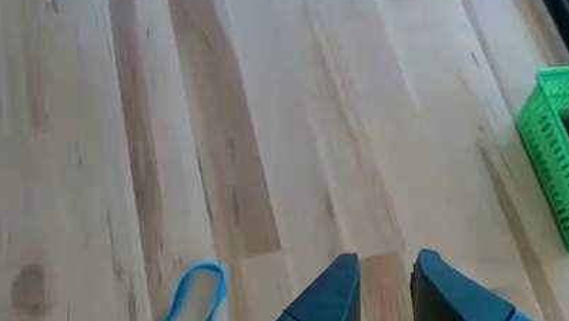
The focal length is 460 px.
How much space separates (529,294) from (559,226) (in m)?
0.064

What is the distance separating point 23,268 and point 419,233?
259 millimetres

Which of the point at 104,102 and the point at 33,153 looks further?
the point at 104,102

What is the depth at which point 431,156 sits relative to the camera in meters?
0.361

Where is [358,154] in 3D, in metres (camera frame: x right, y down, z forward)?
(0.058, -0.004, 0.355)

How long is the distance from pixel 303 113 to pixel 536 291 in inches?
8.86

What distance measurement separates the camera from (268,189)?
1.099ft

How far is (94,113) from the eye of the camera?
1.133 feet

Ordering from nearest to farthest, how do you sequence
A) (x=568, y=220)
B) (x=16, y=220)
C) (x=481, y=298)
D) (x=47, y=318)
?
1. (x=481, y=298)
2. (x=47, y=318)
3. (x=16, y=220)
4. (x=568, y=220)

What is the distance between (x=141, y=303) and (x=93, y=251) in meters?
0.045

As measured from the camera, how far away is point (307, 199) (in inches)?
13.18

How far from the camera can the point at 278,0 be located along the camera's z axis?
1.343ft

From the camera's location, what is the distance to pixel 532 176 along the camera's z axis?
14.35 inches

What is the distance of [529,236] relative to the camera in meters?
0.341

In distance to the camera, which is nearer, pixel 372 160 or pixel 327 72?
pixel 372 160

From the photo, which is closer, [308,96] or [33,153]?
[33,153]

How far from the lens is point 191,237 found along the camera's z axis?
315 mm

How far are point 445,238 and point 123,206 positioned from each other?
0.227 m

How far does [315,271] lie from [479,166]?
0.163m

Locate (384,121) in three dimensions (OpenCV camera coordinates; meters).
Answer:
(0.081, -0.031, 0.370)

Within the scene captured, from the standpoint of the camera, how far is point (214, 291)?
0.301 metres

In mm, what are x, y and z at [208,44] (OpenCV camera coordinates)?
(-57, -90, 381)

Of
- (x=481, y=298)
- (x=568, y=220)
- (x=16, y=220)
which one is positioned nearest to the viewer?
(x=481, y=298)
